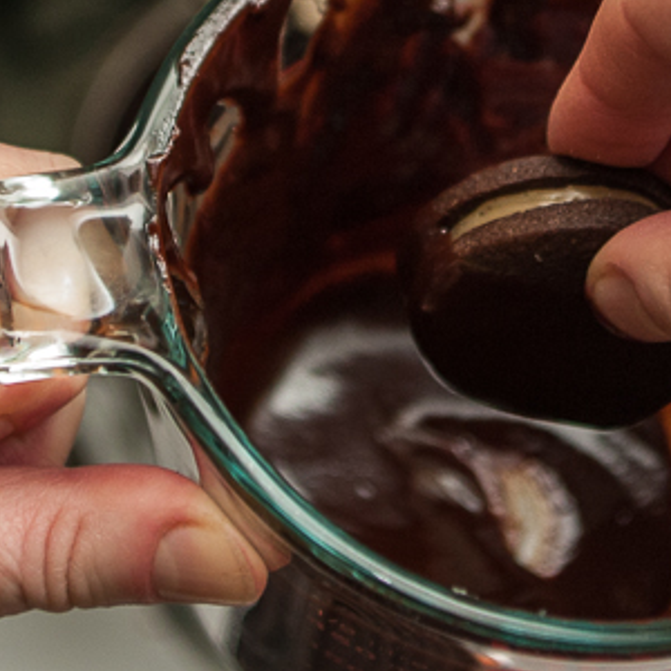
Q1. In this picture, how far from the camera is the chocolate coated cookie at [537, 294] (millimeters)? Leave out the unit.
A1. 198

Q2. Depth of the spot at [397, 455] from the viewer (millimeters)? Leave out the unit.
A2. 232

Q3. For this image, is the camera closer to the spot at [74, 282] or not, when compared with the spot at [291, 408]? Reply YES or NO.
A3. YES

Q4. Let me check the distance from the spot at [74, 282] to the chocolate coated cookie at [537, 294]. Give it in millimeters. Leave out the unit.
A4. 57

Q5. Need depth of the spot at [365, 401] from the camera. Give it in millimeters. Leave out the unit.
A5. 238

Q6. how far between the spot at [291, 408] and the spot at [397, 455]
Give it in millimeters. Leave out the unit.
A6. 17

